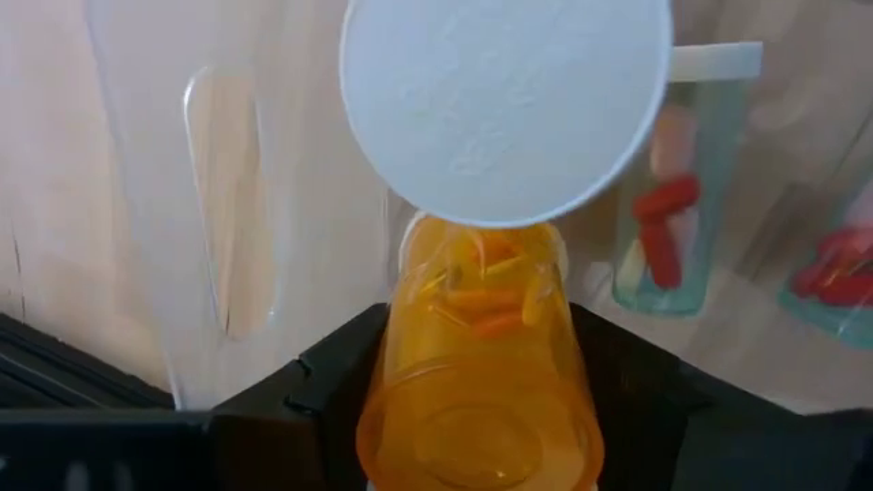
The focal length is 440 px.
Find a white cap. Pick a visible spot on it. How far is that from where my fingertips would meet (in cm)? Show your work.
Where the fingertips would meet: pixel (480, 326), depth ≈ 11.0 cm
White cap: pixel (505, 90), depth ≈ 5.9 cm
Forward = object depth − fingertip depth = 5.9 − 11.0 = -5.1 cm
Right of the fingertips ≈ -0.1 cm
Down from the fingertips ≈ -4.0 cm
Straight-line distance = √(forward² + right² + down²) = √((-5.1)² + (-0.1)² + (-4.0)²) = 6.5 cm
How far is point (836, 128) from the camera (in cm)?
10.8
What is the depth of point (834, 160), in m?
0.111
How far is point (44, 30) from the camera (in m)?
0.164
